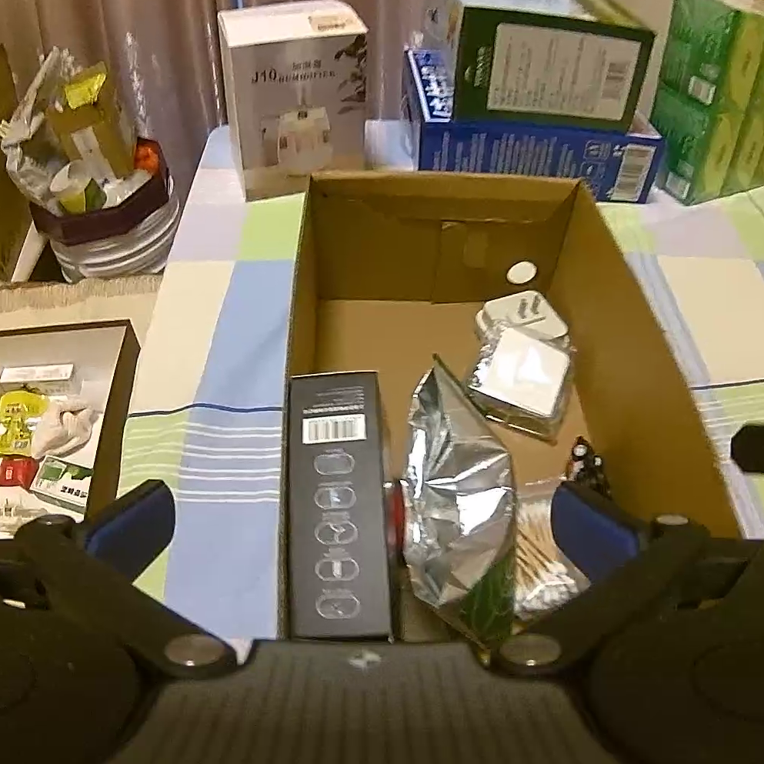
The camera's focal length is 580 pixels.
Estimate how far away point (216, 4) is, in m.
1.264
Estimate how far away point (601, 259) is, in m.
0.380
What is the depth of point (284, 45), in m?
0.472
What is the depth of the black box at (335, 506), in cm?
24.9
